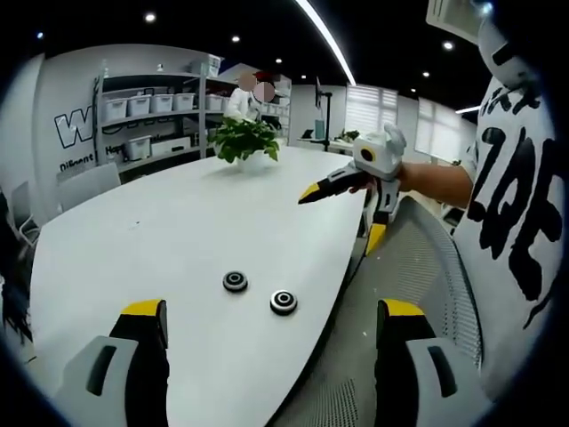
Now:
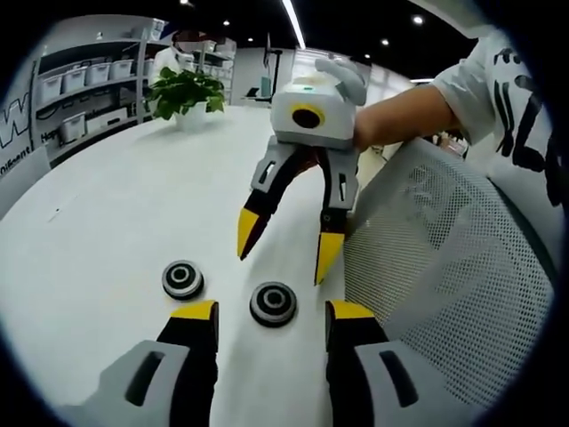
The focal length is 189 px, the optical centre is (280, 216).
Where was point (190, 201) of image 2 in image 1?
[247, 236]
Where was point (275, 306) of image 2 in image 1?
[284, 301]
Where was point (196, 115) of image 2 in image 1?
[255, 160]
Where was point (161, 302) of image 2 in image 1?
[220, 294]
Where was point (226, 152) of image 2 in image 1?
[277, 199]
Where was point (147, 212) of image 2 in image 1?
[215, 239]
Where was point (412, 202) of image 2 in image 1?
[393, 249]
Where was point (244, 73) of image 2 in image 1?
[300, 110]
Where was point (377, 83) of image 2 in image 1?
[425, 117]
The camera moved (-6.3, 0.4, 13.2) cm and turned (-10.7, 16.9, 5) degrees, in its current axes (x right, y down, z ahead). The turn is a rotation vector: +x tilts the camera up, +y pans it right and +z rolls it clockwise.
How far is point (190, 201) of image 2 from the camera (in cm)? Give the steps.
In image 1: (247, 236)
Lens distortion: too large to triangulate
Estimated depth ≈ 28.9 cm
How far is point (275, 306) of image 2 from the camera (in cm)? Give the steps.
In image 1: (284, 301)
Lens distortion: too large to triangulate
Estimated depth ≈ 15.4 cm
